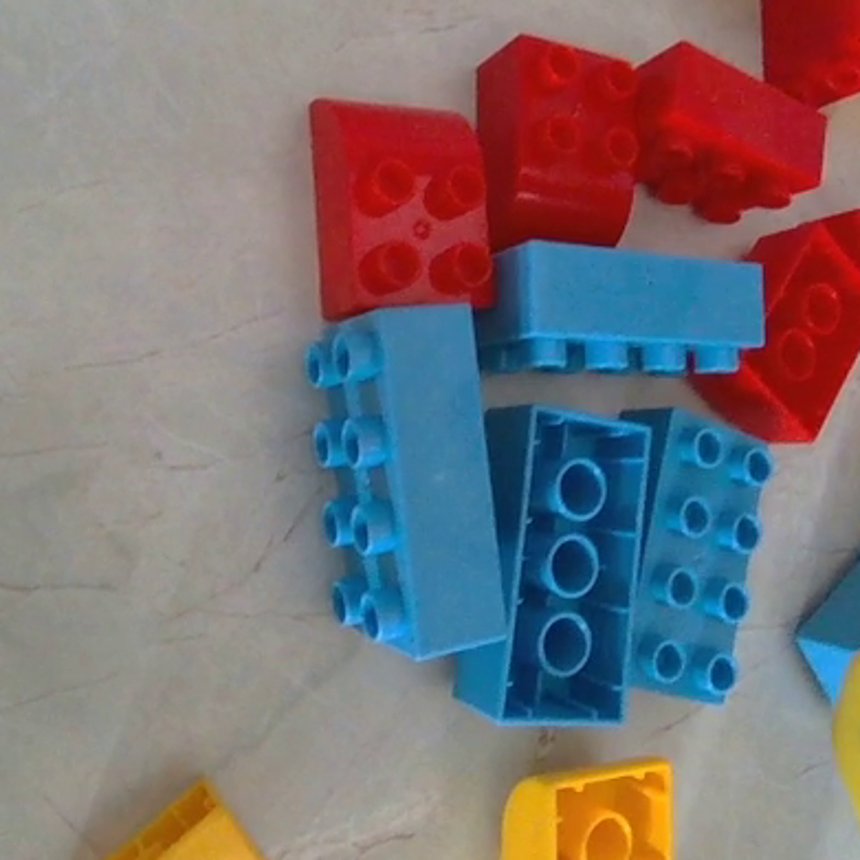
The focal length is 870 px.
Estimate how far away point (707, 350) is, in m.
0.196
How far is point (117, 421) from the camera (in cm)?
16.5
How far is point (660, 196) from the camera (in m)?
0.221
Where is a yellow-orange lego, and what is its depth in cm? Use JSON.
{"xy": [588, 832], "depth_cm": 17.7}
